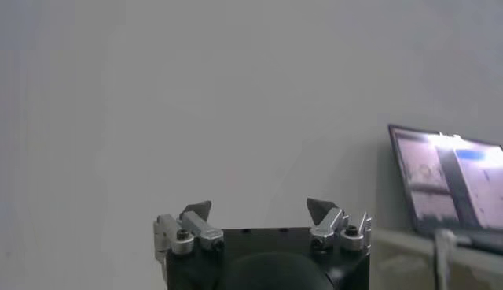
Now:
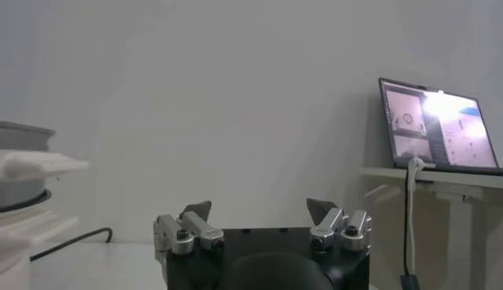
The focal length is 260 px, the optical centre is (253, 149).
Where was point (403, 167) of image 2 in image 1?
[426, 235]
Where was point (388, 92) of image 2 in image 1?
[400, 141]
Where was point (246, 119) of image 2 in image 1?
[239, 175]
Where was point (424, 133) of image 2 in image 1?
[445, 188]
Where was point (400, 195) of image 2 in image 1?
[425, 269]
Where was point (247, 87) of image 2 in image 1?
[240, 138]
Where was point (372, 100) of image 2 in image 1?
[382, 150]
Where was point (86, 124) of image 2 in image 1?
[50, 187]
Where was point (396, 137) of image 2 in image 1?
[413, 194]
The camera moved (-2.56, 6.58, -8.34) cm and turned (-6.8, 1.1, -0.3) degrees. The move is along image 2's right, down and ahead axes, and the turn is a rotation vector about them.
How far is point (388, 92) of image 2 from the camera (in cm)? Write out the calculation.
In image 1: (400, 141)
Lens distortion: small
Corrected for the turn = (400, 141) rotated by (6.8, -1.1, 0.3) degrees = (395, 111)
Parallax in y = 111 - 92 = 19 px
Pixels from centre = 111 - 149 = -38 px
Depth = (focal length * move down - pixels from centre * move ahead) / parallax = (260 * 6.58 - (-38) * (-8.34)) / 19 = (1710.8 - 316.92) / 19 = 1393.88 / 19 = 73.4 cm
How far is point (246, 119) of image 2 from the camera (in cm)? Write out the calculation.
In image 1: (239, 175)
Lens distortion: small
Corrected for the turn = (239, 175) rotated by (6.8, -1.1, 0.3) degrees = (234, 144)
Parallax in y = 144 - 119 = 25 px
Pixels from centre = 144 - 149 = -5 px
Depth = (focal length * move down - pixels from centre * move ahead) / parallax = (260 * 6.58 - (-5) * (-8.34)) / 25 = (1710.8 - 41.7) / 25 = 1669.1 / 25 = 66.8 cm
